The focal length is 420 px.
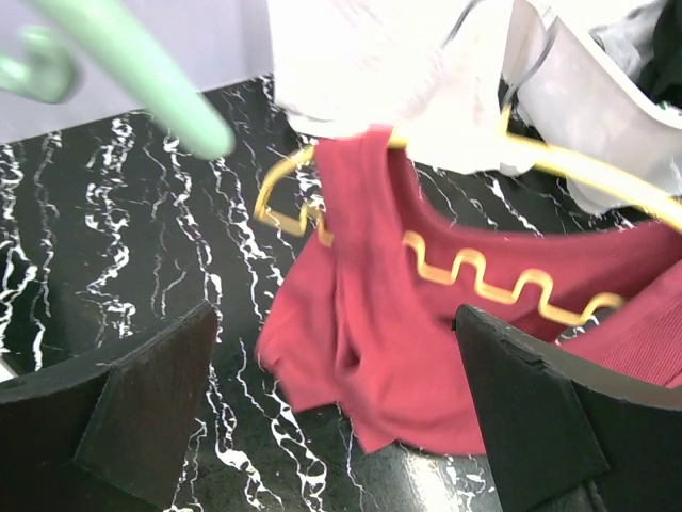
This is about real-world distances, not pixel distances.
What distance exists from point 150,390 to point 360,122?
52.3 centimetres

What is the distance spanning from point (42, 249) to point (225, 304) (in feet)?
0.818

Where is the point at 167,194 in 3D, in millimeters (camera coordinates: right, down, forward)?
(-229, -86, 543)

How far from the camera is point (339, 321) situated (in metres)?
0.358

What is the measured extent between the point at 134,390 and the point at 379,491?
0.338 m

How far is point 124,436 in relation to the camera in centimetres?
8.9

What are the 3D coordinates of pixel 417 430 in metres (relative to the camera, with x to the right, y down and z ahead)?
(0.066, 0.151, 0.367)

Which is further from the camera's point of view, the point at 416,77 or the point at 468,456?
the point at 416,77

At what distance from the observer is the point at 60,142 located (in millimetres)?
596

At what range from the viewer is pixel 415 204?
306mm

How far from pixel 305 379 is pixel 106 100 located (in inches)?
20.03

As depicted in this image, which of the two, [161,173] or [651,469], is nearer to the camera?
[651,469]

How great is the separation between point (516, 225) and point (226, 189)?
0.371 meters

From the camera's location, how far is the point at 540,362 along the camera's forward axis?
9.4 centimetres

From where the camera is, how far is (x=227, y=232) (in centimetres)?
51.2

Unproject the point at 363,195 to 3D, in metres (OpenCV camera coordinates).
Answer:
(0.015, -0.046, 0.299)

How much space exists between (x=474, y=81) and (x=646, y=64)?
190mm

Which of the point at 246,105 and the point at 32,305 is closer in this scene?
the point at 32,305

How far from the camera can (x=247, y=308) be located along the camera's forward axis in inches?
18.10

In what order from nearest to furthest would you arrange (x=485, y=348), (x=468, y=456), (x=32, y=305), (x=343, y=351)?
(x=485, y=348) < (x=343, y=351) < (x=468, y=456) < (x=32, y=305)

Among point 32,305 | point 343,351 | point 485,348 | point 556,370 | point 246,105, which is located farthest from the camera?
point 246,105

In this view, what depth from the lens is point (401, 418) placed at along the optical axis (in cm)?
36.0

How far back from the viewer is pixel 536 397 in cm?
9.3
